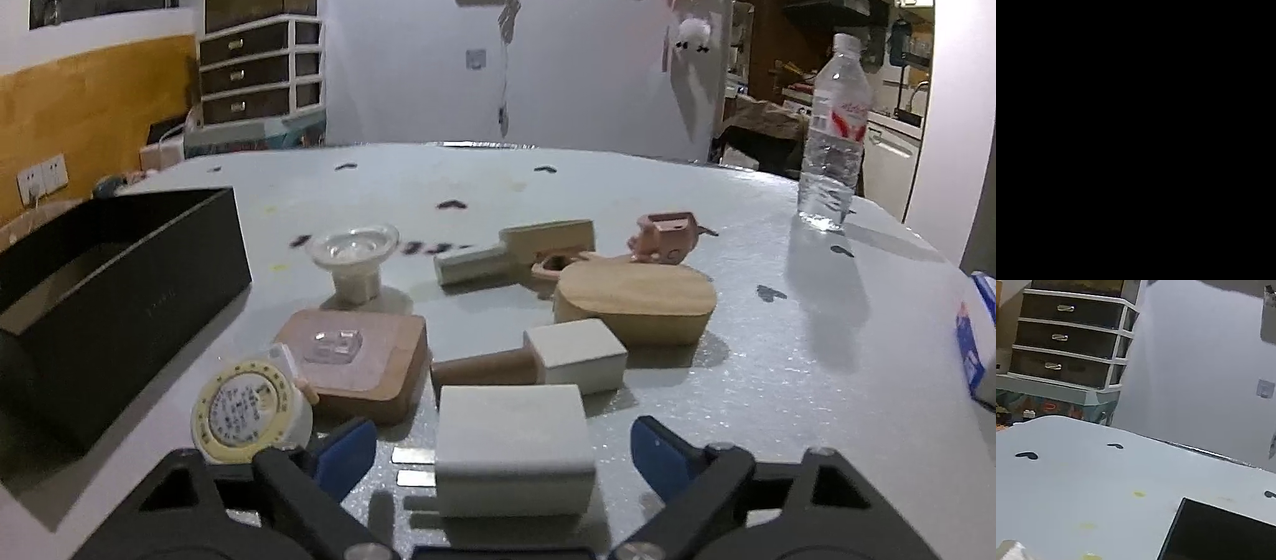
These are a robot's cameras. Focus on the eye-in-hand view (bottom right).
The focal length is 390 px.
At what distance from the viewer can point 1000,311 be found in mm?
1443

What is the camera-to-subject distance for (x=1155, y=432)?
136.8 cm

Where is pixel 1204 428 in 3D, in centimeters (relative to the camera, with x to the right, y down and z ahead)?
(23.3, 2.5, 133.0)

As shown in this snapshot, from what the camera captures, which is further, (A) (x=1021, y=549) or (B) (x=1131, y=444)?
(B) (x=1131, y=444)

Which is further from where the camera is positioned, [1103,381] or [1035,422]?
[1103,381]

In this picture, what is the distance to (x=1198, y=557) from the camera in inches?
10.43

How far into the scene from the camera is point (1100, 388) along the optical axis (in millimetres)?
1168

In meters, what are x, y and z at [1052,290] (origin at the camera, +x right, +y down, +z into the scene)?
(-0.257, -0.429, 1.191)

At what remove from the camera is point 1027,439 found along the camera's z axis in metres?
0.568

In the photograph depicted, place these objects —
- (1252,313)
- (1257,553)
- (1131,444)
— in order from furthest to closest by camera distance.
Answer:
(1252,313) > (1131,444) > (1257,553)

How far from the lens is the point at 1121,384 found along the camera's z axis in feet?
4.438

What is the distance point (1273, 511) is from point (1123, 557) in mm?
274

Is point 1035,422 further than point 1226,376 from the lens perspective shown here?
No

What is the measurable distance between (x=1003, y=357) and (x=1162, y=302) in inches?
22.71

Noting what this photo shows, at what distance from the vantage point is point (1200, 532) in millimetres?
262

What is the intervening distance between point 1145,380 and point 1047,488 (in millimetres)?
989

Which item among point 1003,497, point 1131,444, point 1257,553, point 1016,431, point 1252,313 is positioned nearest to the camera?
point 1257,553

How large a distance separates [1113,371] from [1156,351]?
200 millimetres

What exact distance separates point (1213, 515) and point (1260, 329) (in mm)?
1111

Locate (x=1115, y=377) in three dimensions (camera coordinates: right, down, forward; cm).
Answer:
(-6.4, -14.2, 126.9)

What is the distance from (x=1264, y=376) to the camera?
4.138 ft

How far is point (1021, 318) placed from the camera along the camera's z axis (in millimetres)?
1190

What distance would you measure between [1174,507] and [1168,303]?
1.018 metres
